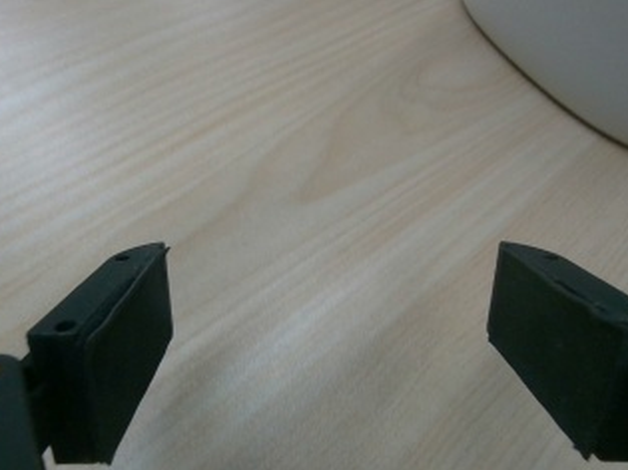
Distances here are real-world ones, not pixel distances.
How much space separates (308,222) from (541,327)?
0.089 m

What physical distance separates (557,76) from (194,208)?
0.553ft

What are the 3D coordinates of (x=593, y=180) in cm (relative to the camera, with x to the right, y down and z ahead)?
(11.4, -2.2, 18.0)

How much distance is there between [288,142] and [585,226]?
11.8 centimetres

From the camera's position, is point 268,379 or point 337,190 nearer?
point 268,379

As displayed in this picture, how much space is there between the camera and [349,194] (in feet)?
0.537

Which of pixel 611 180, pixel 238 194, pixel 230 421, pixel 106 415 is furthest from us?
pixel 611 180

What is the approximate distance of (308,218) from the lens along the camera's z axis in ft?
0.511

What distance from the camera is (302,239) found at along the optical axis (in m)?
0.150

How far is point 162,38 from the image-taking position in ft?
0.674

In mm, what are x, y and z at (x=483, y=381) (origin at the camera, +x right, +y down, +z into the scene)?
(50, 43, 130)

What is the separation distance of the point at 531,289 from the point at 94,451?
0.261ft

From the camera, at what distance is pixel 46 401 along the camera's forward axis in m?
0.062

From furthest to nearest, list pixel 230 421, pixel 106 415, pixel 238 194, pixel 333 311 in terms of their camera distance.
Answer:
pixel 238 194, pixel 333 311, pixel 230 421, pixel 106 415

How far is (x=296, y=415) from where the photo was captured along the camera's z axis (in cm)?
11.9

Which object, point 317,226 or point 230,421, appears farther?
point 317,226

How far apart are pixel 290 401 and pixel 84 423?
6.6 cm

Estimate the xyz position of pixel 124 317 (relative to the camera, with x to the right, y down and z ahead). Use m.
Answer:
(-0.032, 0.014, 0.072)

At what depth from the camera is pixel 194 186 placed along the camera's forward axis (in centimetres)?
15.8

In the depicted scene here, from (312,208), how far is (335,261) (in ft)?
0.077

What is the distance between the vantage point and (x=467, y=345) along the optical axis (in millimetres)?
135

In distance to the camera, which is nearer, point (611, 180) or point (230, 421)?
point (230, 421)

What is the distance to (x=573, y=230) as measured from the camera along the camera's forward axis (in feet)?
0.541
